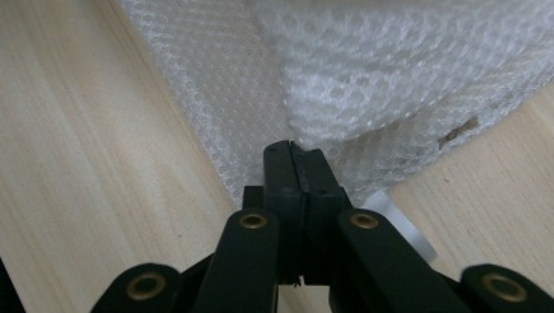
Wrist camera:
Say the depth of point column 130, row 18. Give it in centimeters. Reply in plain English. Along the camera's viewing axis, point column 130, row 18 is 12.3 centimetres out.
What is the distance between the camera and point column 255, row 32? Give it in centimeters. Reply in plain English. Looking through the camera, point column 255, row 32 is about 11.9 centimetres away.
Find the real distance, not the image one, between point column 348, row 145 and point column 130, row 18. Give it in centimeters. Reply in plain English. Between point column 348, row 145 and point column 130, row 18, the distance is 9.5 centimetres.
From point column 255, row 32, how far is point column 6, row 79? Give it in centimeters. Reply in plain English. The distance of point column 255, row 32 from point column 6, row 79 is about 9.8 centimetres.
